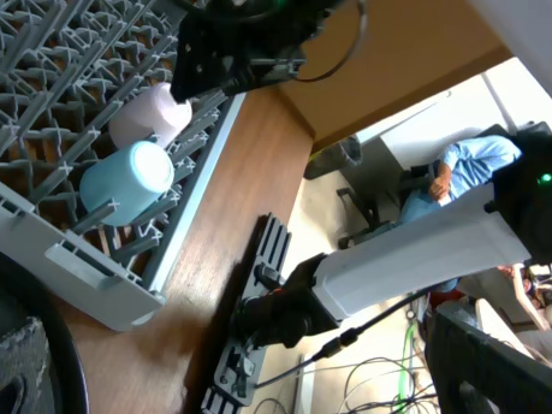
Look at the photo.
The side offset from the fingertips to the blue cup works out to 10 cm to the left.
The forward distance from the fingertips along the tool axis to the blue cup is 28 cm.
